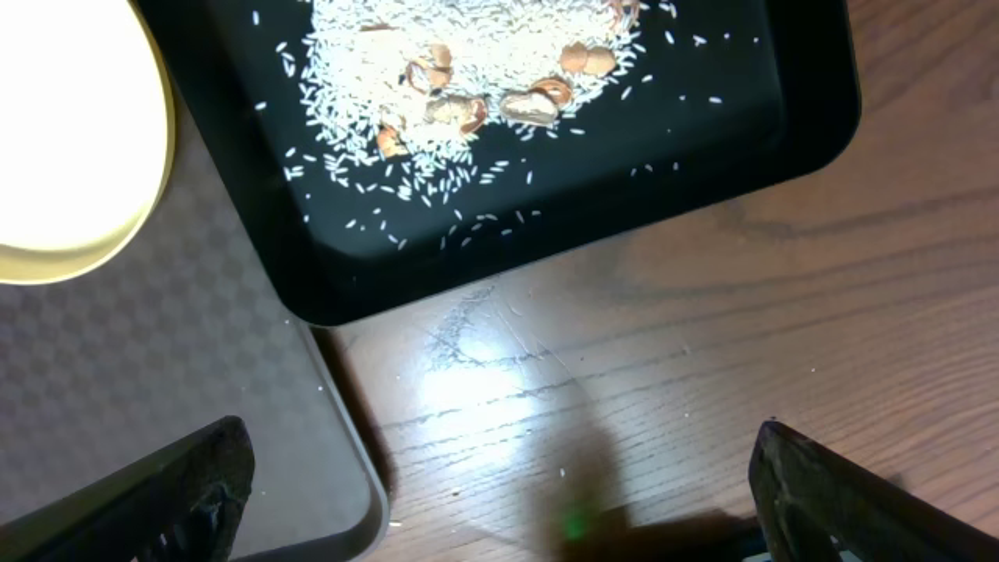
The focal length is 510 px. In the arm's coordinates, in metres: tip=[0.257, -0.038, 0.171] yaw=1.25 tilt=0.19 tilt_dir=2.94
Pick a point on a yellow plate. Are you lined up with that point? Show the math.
Yellow plate: pixel (88, 99)
Going straight down, the gripper lands at: (503, 277)
Error right in the image ≈ -0.213 m
Error up in the image ≈ 0.083 m
Image right, in the arm's axes = (cos(yaw), sin(yaw)) = (cos(1.25), sin(1.25)) = (0.315, 0.949)
Image up, in the arm's axes = (-sin(yaw), cos(yaw)) = (-0.949, 0.315)
Move = error right * image right + error up * image up = -0.213 * (0.315, 0.949) + 0.083 * (-0.949, 0.315) = (-0.146, -0.176) m
New position = tip + move = (0.257, -0.038) + (-0.146, -0.176) = (0.111, -0.214) m
Distance to move = sqrt((-0.146)^2 + (-0.176)^2) = 0.229 m
Lined up (within 0.02 m)? 0.229 >= 0.02, so no
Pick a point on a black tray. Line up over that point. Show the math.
Black tray: pixel (723, 149)
Going straight down, the gripper lands at: (503, 277)
Error right in the image ≈ 0.108 m
Error up in the image ≈ 0.059 m
Image right, in the arm's axes = (cos(yaw), sin(yaw)) = (cos(1.25), sin(1.25)) = (0.315, 0.949)
Image up, in the arm's axes = (-sin(yaw), cos(yaw)) = (-0.949, 0.315)
Move = error right * image right + error up * image up = 0.108 * (0.315, 0.949) + 0.059 * (-0.949, 0.315) = (-0.022, 0.121) m
New position = tip + move = (0.257, -0.038) + (-0.022, 0.121) = (0.235, 0.083) m
Distance to move = sqrt((-0.022)^2 + 0.121^2) = 0.123 m
Lined up before moving (within 0.02 m)? 0.123 >= 0.02, so no
